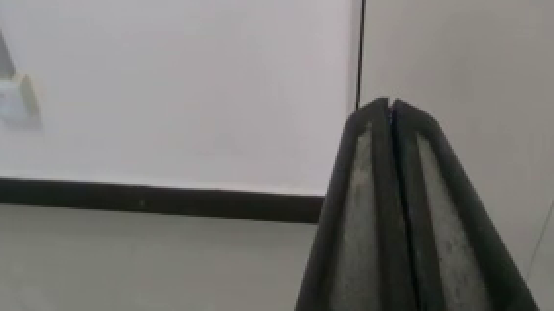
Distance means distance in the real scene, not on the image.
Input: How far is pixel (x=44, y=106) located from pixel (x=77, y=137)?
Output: 3.1 inches
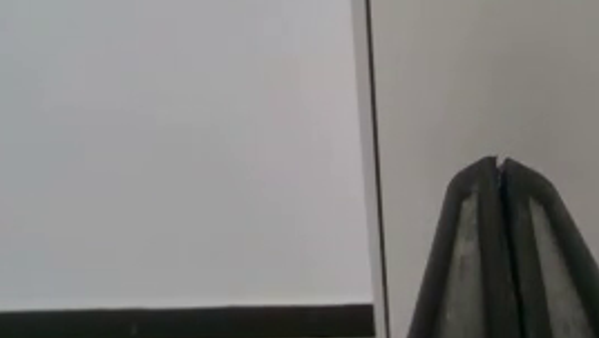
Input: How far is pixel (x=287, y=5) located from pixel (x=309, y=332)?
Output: 20.7 inches
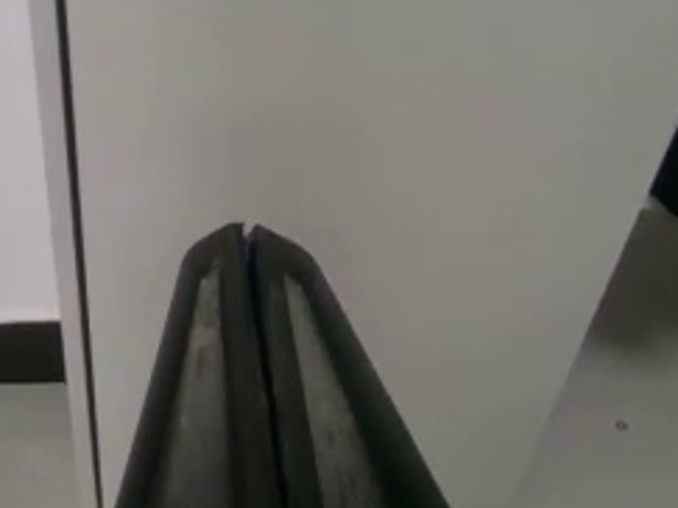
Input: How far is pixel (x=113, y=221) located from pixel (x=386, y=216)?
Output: 4.5 inches
